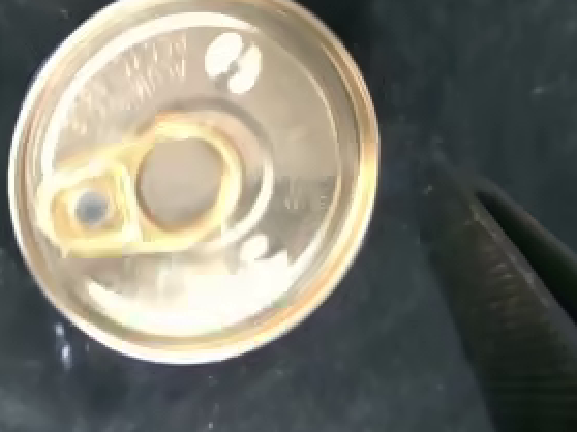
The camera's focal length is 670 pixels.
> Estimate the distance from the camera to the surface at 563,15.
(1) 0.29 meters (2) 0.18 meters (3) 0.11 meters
2
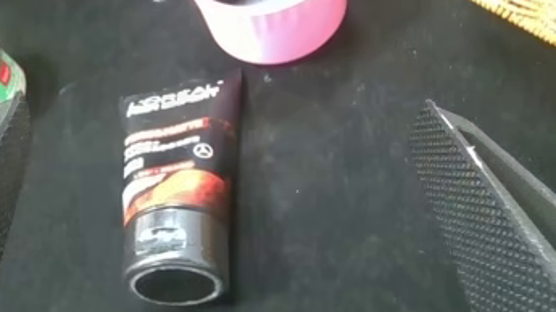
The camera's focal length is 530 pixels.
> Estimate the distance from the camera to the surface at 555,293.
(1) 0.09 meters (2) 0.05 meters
1
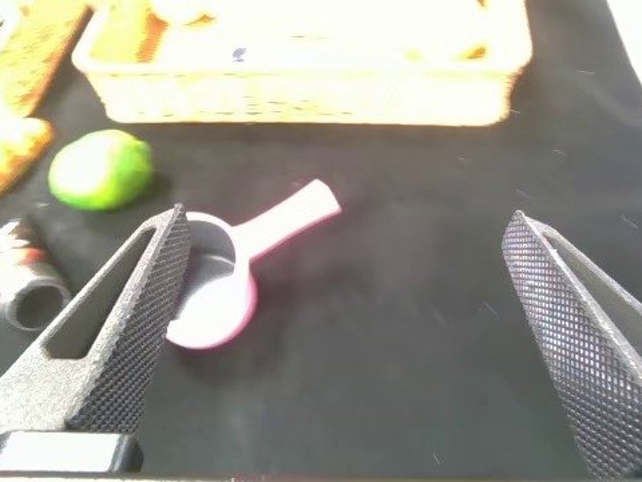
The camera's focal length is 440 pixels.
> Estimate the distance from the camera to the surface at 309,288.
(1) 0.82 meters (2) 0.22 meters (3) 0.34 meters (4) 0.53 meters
3
